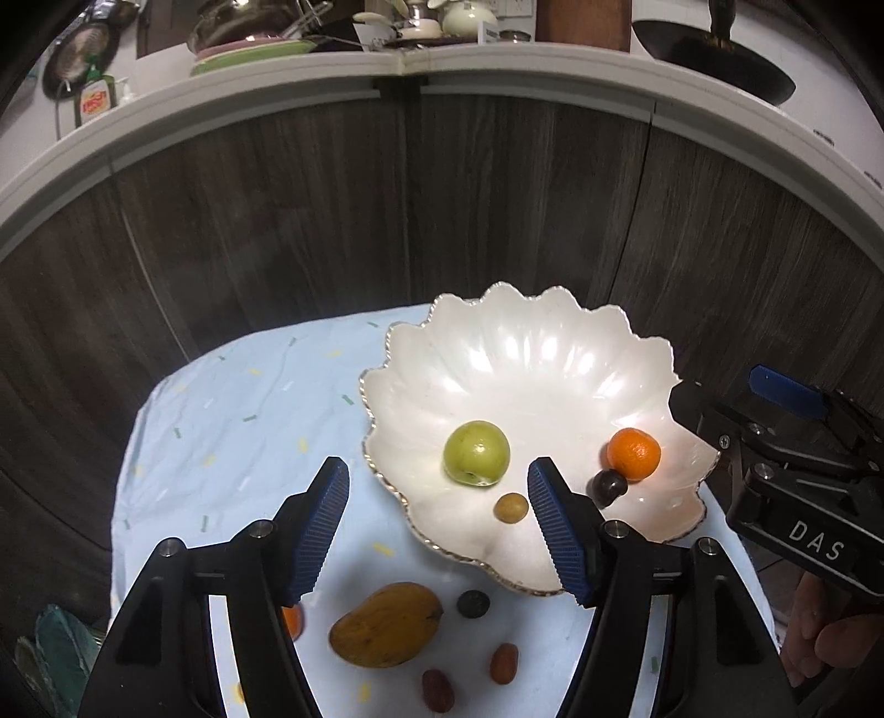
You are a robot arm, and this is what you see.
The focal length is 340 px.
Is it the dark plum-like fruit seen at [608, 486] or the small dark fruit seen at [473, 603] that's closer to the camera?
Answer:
the small dark fruit
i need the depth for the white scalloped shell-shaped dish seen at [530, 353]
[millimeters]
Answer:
335 mm
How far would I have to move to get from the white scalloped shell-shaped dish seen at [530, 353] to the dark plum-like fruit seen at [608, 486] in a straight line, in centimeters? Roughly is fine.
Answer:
16 cm
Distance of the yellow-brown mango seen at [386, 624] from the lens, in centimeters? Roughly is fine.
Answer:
16 cm
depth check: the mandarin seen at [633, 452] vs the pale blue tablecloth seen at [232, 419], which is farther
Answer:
the pale blue tablecloth
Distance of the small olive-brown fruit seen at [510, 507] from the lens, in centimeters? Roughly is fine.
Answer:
22 cm
